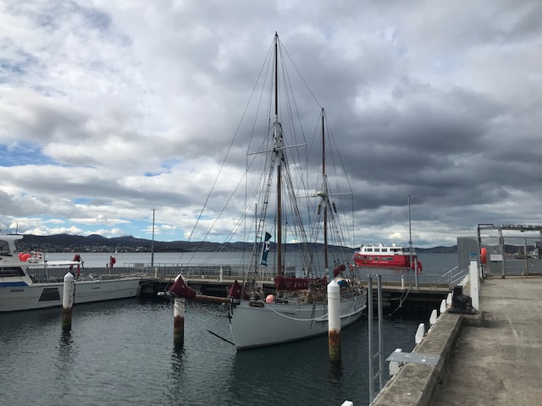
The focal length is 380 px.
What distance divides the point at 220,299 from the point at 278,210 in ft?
25.9

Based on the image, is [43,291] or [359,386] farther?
[43,291]

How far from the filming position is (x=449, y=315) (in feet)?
42.0

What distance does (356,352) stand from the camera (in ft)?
67.8

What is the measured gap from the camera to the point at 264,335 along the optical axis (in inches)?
792

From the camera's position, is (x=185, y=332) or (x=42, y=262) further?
(x=42, y=262)

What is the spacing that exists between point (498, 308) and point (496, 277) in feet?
59.5

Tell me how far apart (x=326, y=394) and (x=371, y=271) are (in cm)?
5099

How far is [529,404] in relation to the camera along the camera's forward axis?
6312mm

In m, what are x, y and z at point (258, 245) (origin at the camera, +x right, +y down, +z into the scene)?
(-0.85, 2.96, 26.38)

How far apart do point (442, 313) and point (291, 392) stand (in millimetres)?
6440

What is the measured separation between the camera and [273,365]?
17891 mm

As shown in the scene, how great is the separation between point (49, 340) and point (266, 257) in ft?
45.8

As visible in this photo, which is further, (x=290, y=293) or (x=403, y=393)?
(x=290, y=293)

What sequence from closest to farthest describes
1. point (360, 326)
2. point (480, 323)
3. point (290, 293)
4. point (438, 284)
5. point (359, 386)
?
point (480, 323), point (359, 386), point (290, 293), point (360, 326), point (438, 284)

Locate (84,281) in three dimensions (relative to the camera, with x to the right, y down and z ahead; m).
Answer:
(-18.25, 7.66, 37.25)

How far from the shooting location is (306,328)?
2175 centimetres

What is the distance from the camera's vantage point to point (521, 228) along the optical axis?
3073cm

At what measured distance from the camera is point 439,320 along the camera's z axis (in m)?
11.8

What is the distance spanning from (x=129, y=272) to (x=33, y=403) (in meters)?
34.4

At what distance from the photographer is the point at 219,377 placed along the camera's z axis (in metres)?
16.6

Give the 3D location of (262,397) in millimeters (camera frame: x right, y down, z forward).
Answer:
(-336, 7375, 14398)

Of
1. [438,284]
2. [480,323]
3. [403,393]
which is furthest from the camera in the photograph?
[438,284]
